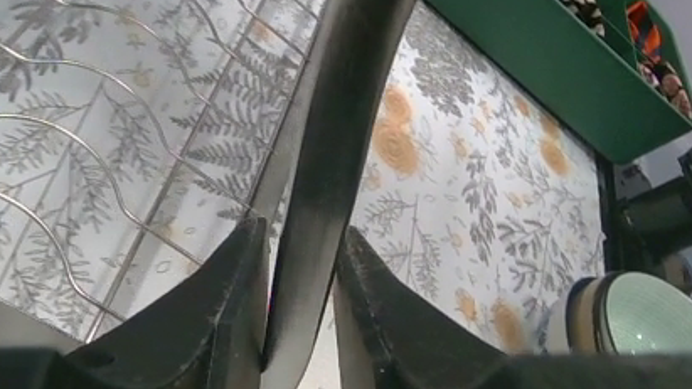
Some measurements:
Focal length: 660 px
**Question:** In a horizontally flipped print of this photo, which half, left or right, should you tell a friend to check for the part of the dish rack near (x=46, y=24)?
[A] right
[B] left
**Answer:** A

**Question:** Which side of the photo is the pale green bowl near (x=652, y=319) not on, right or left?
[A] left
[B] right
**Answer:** A

